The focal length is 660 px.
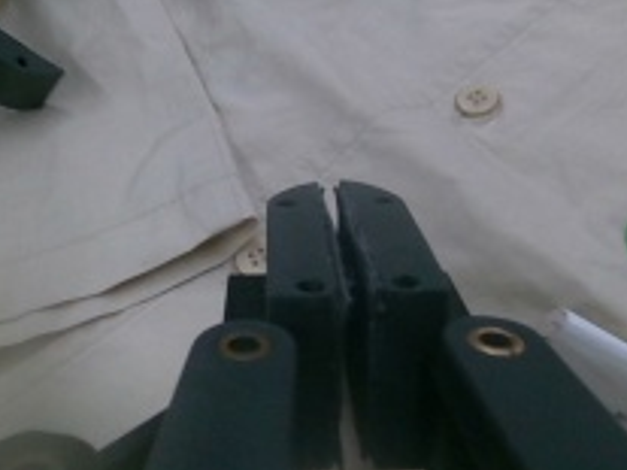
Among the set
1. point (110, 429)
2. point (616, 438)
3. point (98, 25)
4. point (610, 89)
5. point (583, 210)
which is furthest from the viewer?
point (98, 25)

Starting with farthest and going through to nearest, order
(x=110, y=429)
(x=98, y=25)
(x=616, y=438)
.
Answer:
1. (x=98, y=25)
2. (x=110, y=429)
3. (x=616, y=438)

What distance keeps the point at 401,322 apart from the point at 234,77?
0.122 meters

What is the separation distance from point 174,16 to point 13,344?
0.114 meters

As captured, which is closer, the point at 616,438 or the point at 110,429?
the point at 616,438

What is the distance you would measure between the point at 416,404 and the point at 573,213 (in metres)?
0.084

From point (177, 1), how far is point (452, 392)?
0.176m

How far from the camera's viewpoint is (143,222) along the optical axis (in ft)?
0.514

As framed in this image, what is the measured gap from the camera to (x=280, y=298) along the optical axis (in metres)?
0.080

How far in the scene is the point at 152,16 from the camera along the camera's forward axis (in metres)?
0.205

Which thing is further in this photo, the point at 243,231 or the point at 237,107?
the point at 237,107

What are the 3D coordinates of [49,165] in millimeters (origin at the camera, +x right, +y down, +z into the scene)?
(-72, -19, 175)

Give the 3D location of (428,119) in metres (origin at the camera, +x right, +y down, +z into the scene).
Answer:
(0.028, -0.029, 0.165)

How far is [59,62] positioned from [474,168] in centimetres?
13.2

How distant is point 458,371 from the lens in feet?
0.227

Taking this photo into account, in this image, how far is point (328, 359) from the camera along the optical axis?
0.266 feet

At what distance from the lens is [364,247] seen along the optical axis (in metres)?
0.091

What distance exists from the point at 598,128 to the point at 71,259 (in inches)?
5.15

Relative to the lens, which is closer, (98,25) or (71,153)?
(71,153)

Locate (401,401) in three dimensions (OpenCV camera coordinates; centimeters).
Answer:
(1.0, 2.0, 8.2)

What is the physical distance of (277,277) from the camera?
0.274 feet

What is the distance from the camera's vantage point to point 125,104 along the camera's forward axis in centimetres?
18.5

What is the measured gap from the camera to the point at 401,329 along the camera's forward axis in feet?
0.260
